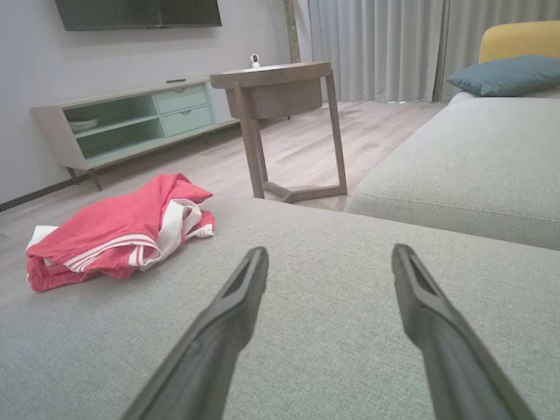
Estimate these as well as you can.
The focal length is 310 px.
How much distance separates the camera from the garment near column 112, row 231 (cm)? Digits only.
42.4

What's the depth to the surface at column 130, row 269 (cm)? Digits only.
40.0

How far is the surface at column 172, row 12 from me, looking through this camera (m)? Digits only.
2.505

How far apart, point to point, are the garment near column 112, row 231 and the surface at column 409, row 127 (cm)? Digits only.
247.8

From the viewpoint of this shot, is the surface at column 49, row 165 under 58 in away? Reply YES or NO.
NO.

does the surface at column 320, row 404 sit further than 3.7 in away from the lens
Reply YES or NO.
YES.

